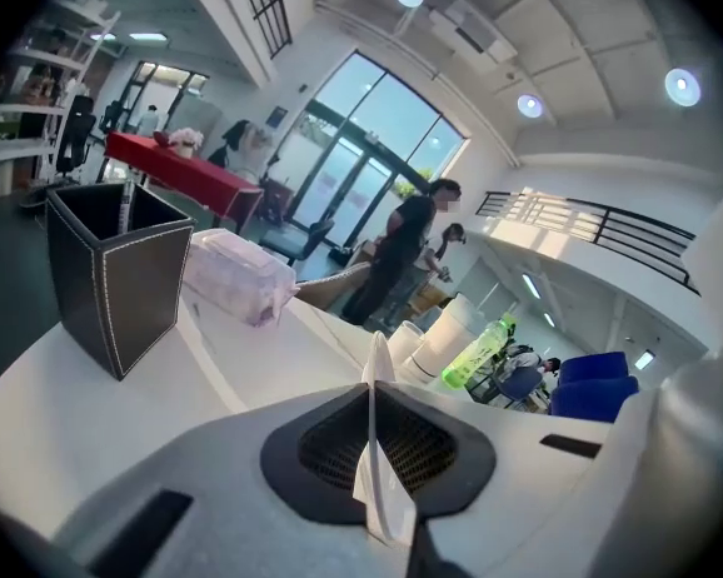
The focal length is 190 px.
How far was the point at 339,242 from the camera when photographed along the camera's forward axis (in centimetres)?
440.8

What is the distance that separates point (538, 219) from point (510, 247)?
0.796 metres

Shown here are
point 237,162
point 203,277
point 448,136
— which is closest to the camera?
point 203,277

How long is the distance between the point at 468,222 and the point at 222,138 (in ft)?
18.877

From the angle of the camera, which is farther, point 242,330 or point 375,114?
point 375,114

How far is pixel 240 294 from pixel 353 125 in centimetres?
472.1

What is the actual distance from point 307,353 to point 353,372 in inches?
3.01

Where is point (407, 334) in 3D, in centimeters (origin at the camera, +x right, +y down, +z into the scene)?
(8.2, 8.3, 33.1)

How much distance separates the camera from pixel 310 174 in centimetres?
367.1

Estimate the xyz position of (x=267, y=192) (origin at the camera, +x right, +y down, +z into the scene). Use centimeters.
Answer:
(-172.8, -176.9, 305.4)

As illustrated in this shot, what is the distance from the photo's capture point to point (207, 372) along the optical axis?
145 mm

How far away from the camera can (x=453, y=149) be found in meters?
3.781

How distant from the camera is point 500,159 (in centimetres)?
372.9

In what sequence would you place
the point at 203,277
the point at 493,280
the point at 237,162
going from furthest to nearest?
the point at 493,280 > the point at 237,162 > the point at 203,277

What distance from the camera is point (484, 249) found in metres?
4.772

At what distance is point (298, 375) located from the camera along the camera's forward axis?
0.213 metres

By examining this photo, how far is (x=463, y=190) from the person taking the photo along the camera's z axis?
4.042 metres

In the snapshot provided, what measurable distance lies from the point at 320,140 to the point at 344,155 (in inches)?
23.84

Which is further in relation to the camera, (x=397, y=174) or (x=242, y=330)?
(x=397, y=174)

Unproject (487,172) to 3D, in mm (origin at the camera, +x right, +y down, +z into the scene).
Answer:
(3211, -3030, 3870)

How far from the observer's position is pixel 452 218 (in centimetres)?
431.0

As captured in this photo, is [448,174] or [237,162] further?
[448,174]

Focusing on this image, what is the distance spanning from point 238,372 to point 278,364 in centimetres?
4.9
